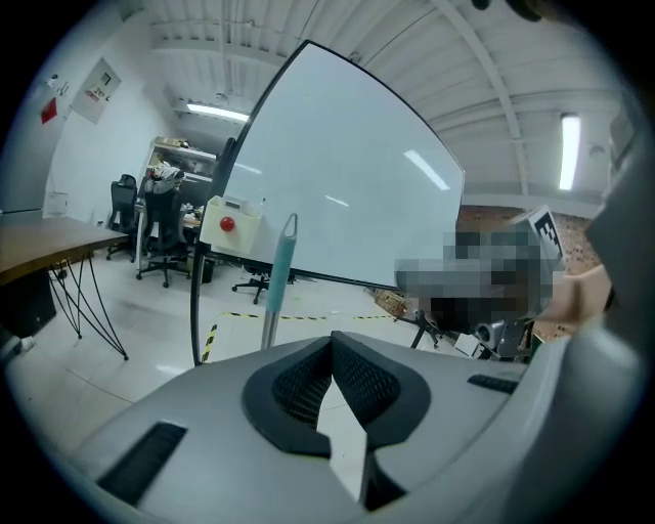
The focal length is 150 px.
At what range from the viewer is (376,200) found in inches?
20.69

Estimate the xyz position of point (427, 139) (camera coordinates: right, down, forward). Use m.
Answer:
(0.482, -0.586, 0.569)

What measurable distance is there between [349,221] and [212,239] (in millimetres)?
395

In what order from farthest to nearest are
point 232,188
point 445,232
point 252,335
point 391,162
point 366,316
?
point 366,316, point 252,335, point 445,232, point 391,162, point 232,188

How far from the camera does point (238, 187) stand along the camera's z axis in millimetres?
355

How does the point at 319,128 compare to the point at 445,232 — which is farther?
the point at 445,232

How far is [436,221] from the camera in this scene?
0.70 metres

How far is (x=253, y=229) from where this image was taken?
0.31 meters

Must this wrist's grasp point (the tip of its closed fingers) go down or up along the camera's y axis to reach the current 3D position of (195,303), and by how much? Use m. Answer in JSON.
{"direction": "down", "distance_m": 0.078}

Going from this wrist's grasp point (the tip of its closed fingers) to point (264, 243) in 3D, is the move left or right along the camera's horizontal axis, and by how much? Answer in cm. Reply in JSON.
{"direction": "left", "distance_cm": 19.1}

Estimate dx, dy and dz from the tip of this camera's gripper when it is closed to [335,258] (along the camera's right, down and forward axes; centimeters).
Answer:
(1.1, -5.4, 40.2)

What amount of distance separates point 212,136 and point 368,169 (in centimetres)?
323.3

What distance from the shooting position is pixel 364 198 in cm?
50.6

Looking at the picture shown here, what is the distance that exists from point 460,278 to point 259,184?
0.46m

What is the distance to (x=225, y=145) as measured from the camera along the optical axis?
30.2 cm

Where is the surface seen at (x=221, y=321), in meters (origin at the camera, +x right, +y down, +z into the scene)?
(-0.953, 0.562, 1.144)

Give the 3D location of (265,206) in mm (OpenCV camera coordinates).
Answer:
(-175, -144, 393)

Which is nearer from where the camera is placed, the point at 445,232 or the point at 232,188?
the point at 232,188

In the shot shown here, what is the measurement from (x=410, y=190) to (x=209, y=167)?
320.3 centimetres

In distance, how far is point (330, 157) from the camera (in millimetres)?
427

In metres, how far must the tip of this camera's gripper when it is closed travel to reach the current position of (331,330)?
1.67

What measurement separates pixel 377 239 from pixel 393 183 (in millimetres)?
234

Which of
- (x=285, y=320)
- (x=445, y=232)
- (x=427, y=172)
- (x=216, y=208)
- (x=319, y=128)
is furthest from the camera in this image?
(x=285, y=320)

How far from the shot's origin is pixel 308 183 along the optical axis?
16.67 inches

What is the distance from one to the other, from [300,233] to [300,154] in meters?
0.24

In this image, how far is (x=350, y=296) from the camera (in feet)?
9.79
